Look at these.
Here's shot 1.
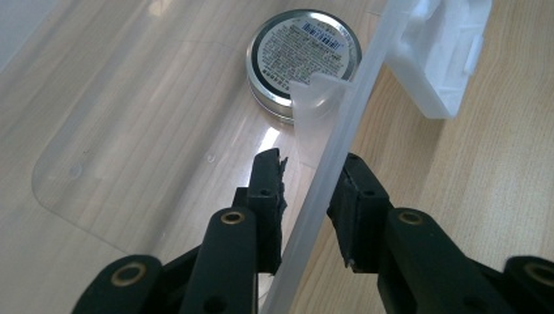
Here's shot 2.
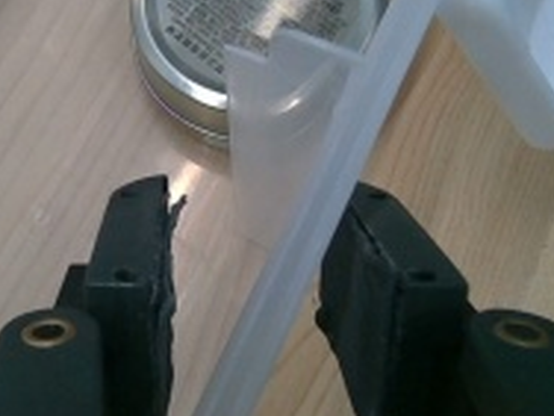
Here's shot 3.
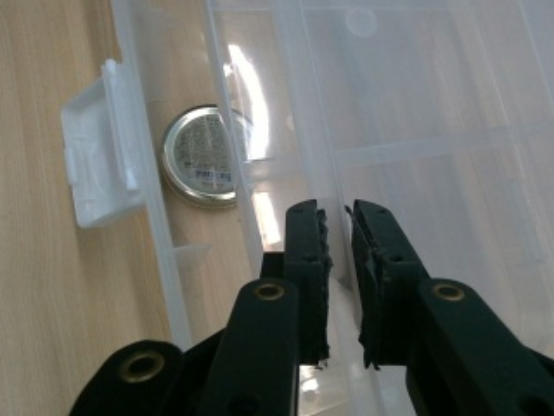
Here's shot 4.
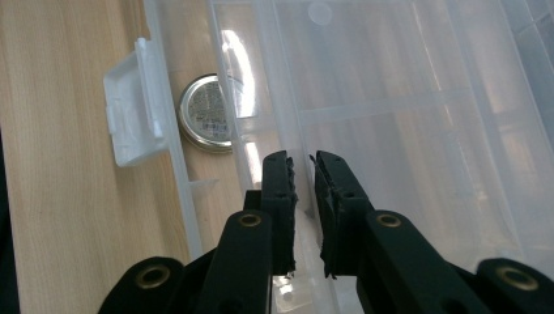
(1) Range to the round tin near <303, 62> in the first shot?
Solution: Roughly 0.164 m.
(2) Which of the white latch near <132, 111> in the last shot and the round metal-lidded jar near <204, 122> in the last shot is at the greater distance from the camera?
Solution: the round metal-lidded jar
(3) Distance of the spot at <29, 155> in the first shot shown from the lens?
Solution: That's 0.192 m.
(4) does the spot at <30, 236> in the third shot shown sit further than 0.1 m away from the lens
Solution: yes
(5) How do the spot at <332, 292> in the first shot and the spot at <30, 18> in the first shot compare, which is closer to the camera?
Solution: Pretty sure it's the spot at <332, 292> in the first shot.
